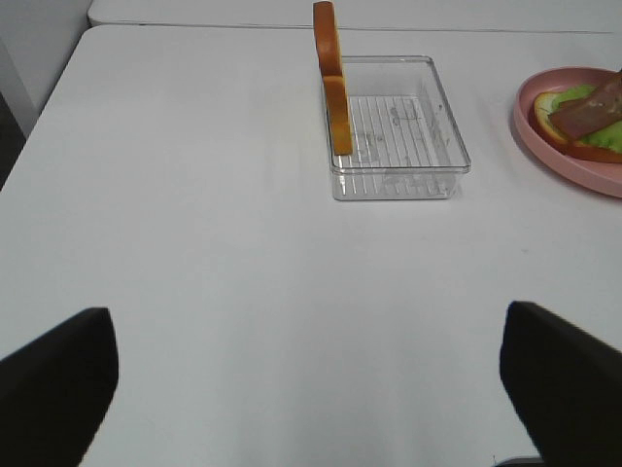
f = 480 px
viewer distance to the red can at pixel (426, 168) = No red can visible.
direct distance pixel (96, 64)–pixel (319, 27) = 0.32 metres.
